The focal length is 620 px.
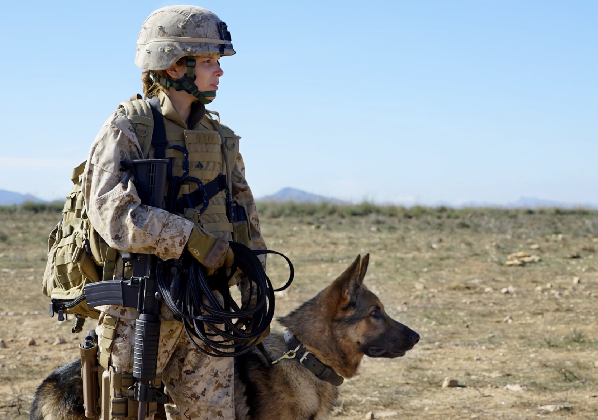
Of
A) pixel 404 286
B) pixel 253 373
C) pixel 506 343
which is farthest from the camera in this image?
pixel 404 286

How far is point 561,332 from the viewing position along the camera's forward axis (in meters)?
7.61

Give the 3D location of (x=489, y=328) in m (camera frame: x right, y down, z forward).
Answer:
(2.40, 1.50, 7.82)

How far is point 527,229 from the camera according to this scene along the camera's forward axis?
1950 centimetres

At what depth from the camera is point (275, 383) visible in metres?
3.79

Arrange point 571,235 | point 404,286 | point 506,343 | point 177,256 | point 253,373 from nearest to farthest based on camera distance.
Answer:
point 177,256, point 253,373, point 506,343, point 404,286, point 571,235

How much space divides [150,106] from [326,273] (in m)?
8.35

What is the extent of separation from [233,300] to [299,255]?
10269 millimetres

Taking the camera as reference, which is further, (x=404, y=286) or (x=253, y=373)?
(x=404, y=286)

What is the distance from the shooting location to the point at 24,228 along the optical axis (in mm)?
19094

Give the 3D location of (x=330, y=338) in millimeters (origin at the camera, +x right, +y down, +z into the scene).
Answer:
(203, 845, 4070)

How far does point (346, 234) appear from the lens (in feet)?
58.0

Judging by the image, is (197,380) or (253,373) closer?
(197,380)

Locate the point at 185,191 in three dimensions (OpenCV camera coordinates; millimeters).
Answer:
(-566, -92, 3107)

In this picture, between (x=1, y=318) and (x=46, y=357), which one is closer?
(x=46, y=357)

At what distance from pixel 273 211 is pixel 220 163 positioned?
73.3 ft

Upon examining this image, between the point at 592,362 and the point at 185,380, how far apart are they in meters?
4.84

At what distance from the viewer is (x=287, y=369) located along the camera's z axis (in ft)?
12.7

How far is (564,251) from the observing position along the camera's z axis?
1391cm

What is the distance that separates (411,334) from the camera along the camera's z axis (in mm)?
4254

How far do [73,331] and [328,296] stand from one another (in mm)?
1647

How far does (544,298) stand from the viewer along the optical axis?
9344 millimetres

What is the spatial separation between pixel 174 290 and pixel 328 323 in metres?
1.43
